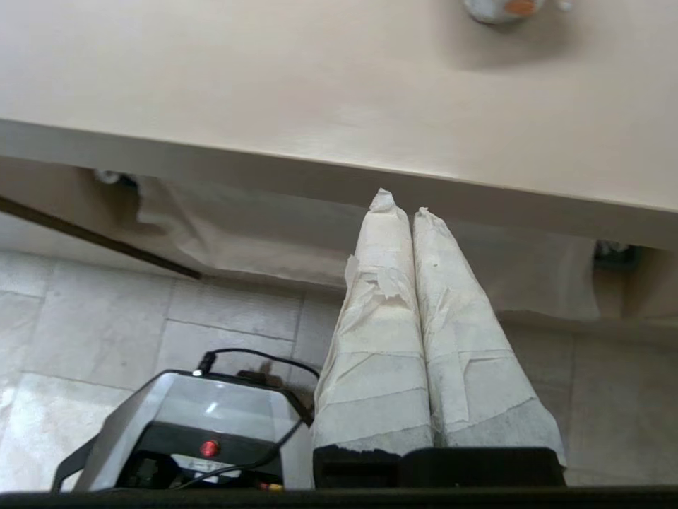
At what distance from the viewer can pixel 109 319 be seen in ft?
3.902

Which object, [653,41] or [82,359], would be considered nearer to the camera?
[653,41]

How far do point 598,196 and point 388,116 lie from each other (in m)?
0.107

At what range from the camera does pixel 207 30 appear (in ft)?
0.810

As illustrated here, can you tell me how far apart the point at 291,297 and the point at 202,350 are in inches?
9.95

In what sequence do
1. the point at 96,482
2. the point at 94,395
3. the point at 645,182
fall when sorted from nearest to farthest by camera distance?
the point at 645,182, the point at 96,482, the point at 94,395

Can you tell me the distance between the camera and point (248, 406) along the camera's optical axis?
0.864 m

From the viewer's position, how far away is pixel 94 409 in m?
1.145

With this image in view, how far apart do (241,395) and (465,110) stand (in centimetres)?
76.9

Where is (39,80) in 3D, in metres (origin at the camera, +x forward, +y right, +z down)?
(0.251, -0.157, -0.092)

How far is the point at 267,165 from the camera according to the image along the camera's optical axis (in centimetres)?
23.9

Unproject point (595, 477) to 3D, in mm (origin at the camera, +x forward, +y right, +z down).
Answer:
(997, 582, 507)

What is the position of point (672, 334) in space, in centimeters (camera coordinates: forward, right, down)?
(74.8, 57.5, 13.8)

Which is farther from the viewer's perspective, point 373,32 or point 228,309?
point 228,309

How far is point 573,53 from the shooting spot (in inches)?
8.74

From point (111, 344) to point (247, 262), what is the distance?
25.00 inches

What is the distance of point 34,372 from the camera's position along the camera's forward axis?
3.881ft

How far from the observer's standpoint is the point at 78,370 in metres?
1.171

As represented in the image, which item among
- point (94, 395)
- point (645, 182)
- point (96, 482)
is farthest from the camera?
point (94, 395)

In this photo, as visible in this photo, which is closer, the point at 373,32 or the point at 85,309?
the point at 373,32

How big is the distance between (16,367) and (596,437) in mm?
1414

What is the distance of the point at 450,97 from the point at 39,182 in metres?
0.577

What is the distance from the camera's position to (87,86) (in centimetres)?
24.7
